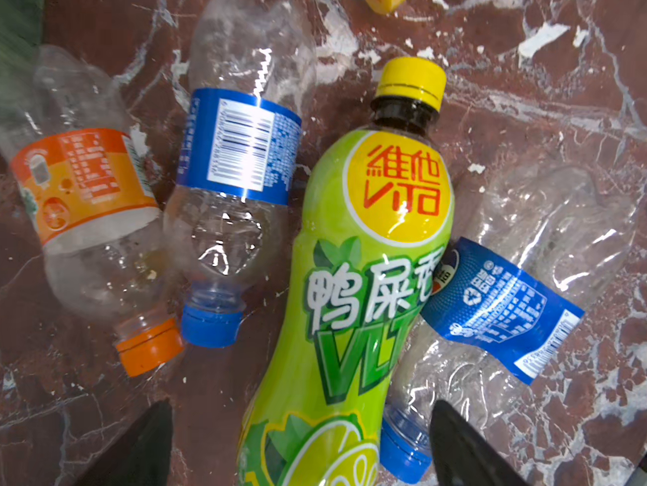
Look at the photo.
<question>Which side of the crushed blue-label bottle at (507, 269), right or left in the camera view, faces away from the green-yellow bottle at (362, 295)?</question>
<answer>right</answer>
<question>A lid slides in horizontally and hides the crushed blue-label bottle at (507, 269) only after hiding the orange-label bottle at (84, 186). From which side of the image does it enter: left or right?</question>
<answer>left</answer>
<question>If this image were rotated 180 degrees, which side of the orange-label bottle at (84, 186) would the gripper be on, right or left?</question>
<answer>left</answer>
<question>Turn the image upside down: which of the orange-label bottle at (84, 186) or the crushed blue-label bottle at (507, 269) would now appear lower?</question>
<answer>the orange-label bottle</answer>
